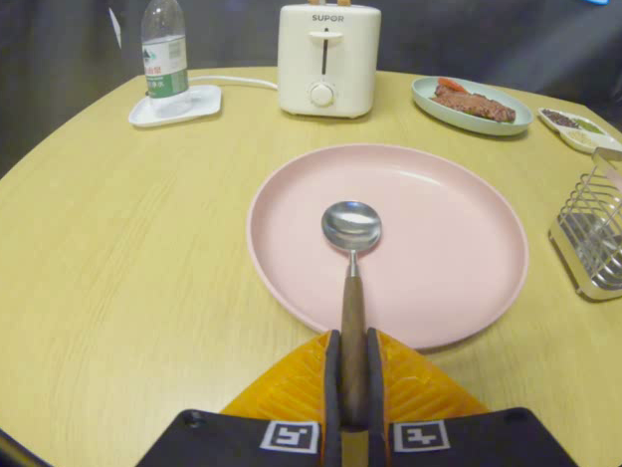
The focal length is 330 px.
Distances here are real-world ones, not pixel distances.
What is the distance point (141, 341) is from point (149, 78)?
1.220ft

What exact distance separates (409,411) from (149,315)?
0.175 m

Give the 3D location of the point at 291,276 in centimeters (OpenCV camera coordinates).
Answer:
(-1.3, 3.2, 21.0)

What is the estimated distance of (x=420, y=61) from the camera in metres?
0.630

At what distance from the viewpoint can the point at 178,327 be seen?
18.8 cm

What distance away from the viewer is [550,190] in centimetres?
30.0

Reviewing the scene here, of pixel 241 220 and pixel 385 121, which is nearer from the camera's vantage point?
pixel 241 220

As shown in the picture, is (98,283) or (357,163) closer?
(98,283)

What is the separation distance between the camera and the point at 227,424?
0.071 metres

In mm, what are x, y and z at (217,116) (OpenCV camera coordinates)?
(-131, -177, 401)

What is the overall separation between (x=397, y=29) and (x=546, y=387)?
779 millimetres

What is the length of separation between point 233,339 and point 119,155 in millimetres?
293

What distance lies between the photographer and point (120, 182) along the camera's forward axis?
0.294 m

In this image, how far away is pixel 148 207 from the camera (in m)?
0.269

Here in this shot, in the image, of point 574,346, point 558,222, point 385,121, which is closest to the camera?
point 574,346

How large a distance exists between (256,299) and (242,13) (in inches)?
29.11

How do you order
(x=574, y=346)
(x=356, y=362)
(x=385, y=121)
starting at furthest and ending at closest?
(x=385, y=121) > (x=574, y=346) > (x=356, y=362)

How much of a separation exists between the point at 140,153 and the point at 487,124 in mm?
439

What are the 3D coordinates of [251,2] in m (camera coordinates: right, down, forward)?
(-0.165, -0.594, 0.557)

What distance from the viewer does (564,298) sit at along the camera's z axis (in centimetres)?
19.2

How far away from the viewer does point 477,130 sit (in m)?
0.379

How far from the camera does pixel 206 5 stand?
559 mm
